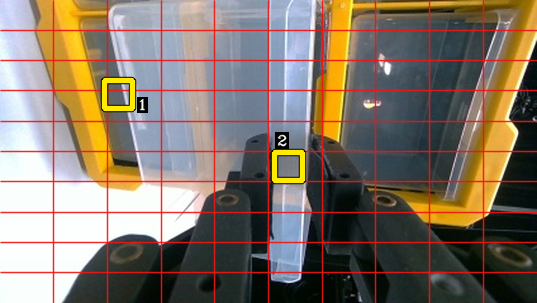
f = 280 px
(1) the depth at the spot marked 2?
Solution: In this image, the depth of the spot marked 2 is roughly 4.1 inches.
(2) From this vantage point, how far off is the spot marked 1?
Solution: The depth of the spot marked 1 is 8.3 inches.
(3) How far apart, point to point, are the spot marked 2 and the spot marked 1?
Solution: Straight-line distance, the spot marked 2 to the spot marked 1: 6.7 inches.
